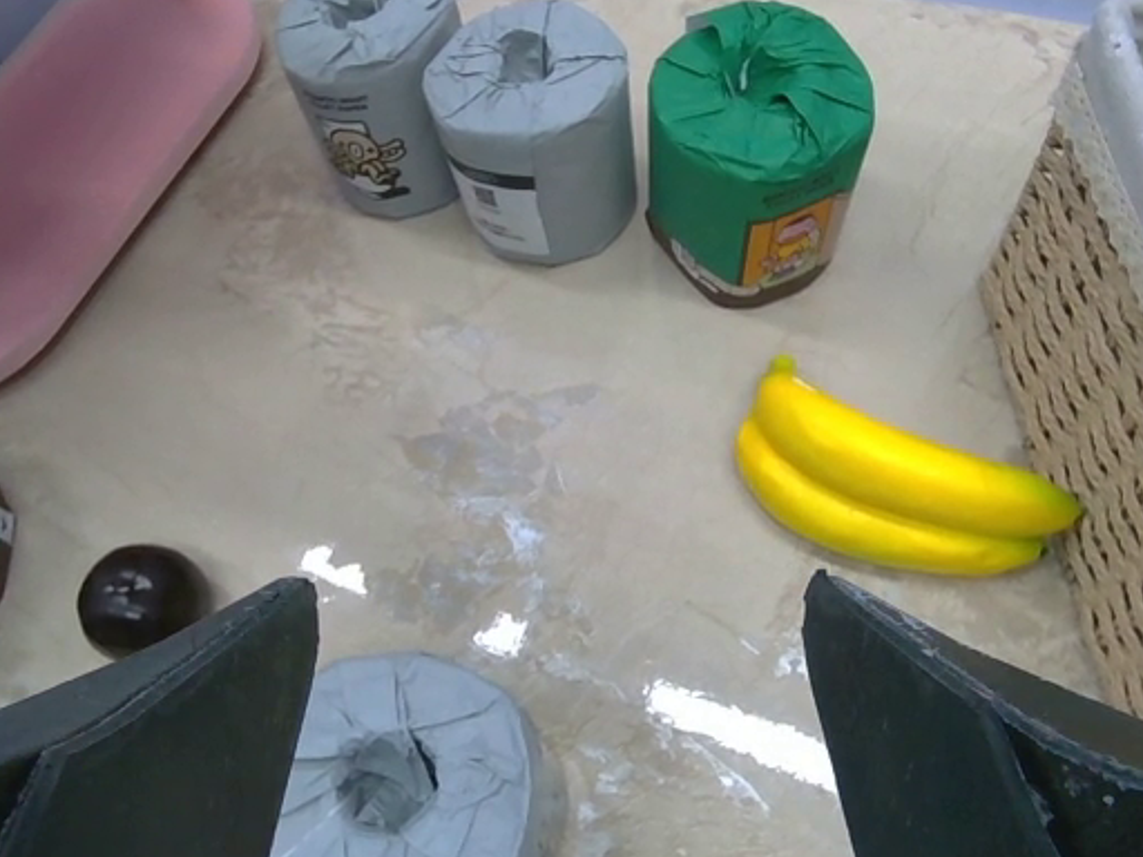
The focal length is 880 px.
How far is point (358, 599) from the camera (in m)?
0.47
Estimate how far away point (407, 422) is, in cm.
51.2
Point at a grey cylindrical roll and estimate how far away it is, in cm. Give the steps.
Location: (530, 97)
Edge pixels: (503, 7), (586, 255)
Size in the image = √((586 - 503)² + (255 - 7)²) = 262 px
Physical size ≈ 14.1 cm
Distance from the camera = focal length · physical size / size in the image = 880 · 14.1 / 262 = 47.4 cm
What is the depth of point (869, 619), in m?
0.12
